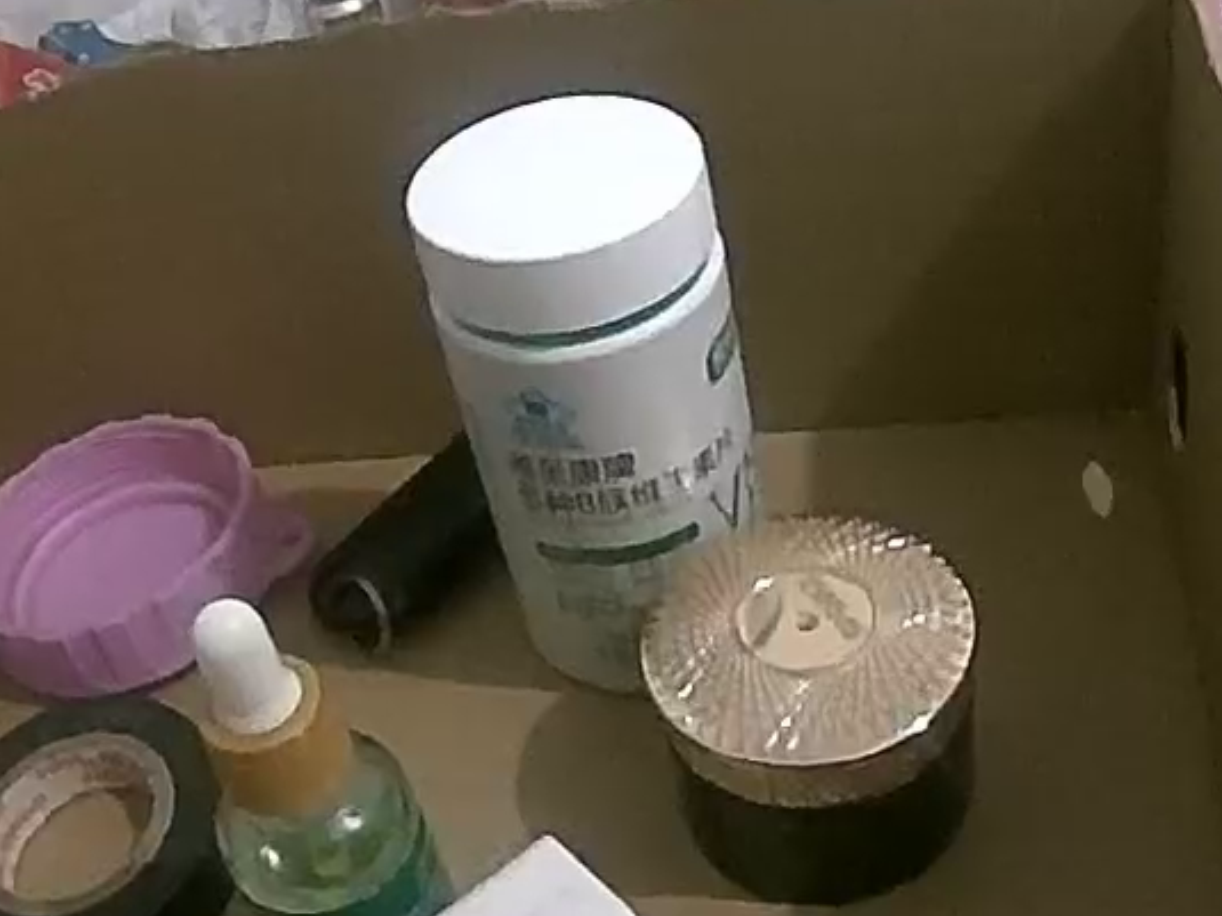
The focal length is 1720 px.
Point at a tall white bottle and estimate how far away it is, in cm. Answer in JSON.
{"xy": [585, 368], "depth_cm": 29.2}
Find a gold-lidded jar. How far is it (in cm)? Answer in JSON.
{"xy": [814, 690], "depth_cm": 29.0}
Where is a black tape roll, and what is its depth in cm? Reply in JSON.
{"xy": [85, 839], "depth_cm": 34.4}
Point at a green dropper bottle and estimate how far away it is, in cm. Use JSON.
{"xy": [314, 814], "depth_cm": 26.0}
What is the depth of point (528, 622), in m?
0.355
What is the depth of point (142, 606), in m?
0.363
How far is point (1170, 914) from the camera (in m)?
0.292
